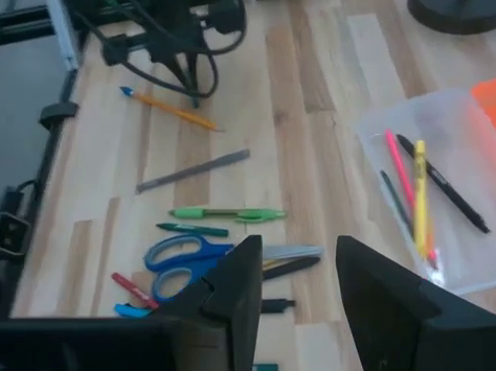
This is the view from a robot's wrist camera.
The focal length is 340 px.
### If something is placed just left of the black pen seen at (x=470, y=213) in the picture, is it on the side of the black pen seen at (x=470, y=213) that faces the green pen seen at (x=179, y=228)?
yes

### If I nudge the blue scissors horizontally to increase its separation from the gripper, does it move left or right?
left

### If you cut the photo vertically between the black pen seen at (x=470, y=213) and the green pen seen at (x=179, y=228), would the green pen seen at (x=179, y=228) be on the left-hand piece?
yes

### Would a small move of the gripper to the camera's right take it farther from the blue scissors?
yes

